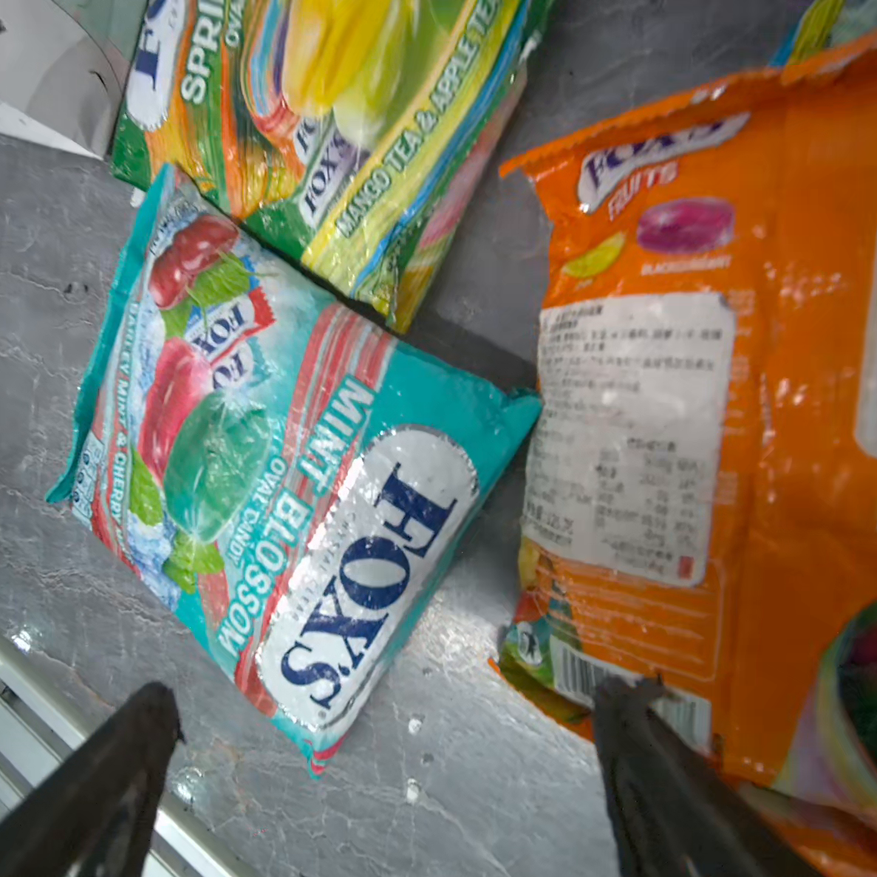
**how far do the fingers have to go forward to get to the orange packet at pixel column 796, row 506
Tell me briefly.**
Roughly 1.7 centimetres.

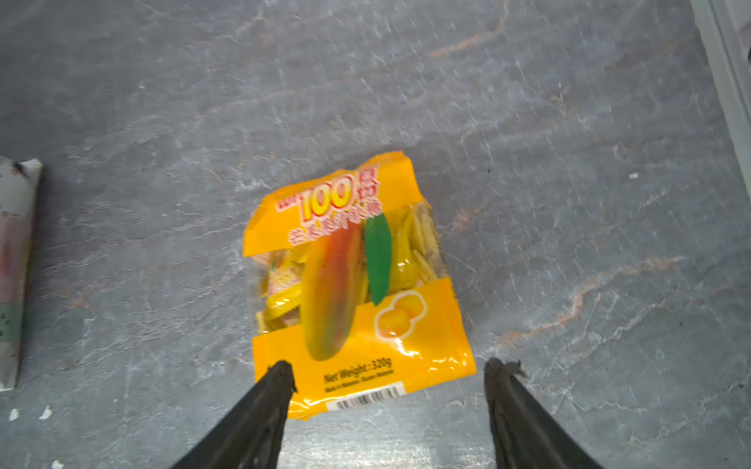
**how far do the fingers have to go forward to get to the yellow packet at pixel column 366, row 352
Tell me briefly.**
Roughly 5.2 centimetres.

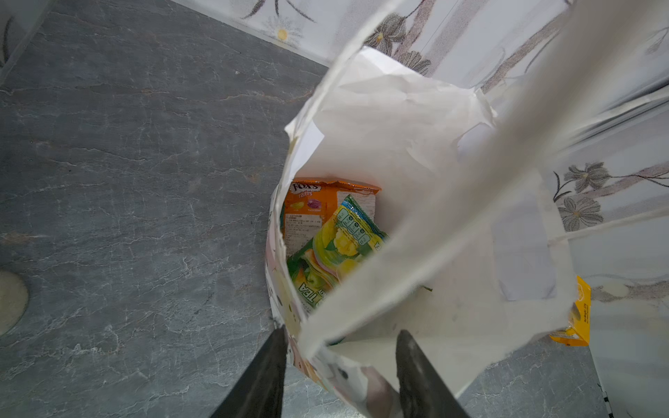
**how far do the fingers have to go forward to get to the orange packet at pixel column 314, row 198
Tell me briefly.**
Roughly 21.2 centimetres.

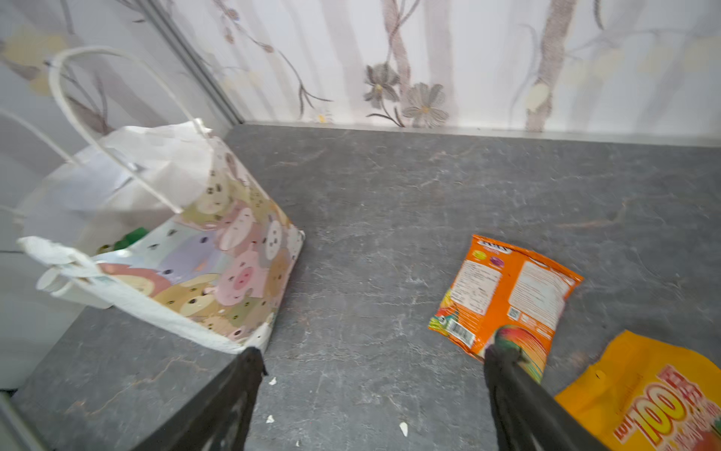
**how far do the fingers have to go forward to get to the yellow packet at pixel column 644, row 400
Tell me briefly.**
Roughly 7.0 centimetres.

